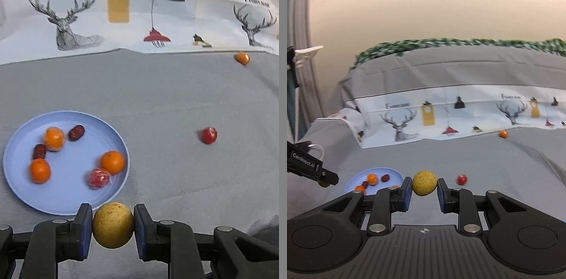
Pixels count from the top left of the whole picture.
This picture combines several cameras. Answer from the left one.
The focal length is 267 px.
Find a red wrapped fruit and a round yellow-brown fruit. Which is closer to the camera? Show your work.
Red wrapped fruit: pixel (100, 178), depth ≈ 39.1 cm
Round yellow-brown fruit: pixel (113, 222), depth ≈ 12.5 cm
Comparison: 12.5 < 39.1
Closer: round yellow-brown fruit
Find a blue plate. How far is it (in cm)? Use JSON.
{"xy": [72, 193], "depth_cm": 39.4}
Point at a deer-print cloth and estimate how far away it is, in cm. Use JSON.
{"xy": [108, 14], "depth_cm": 66.9}
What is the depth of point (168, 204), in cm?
40.2
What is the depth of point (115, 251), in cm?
35.0
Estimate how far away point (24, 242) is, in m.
0.093
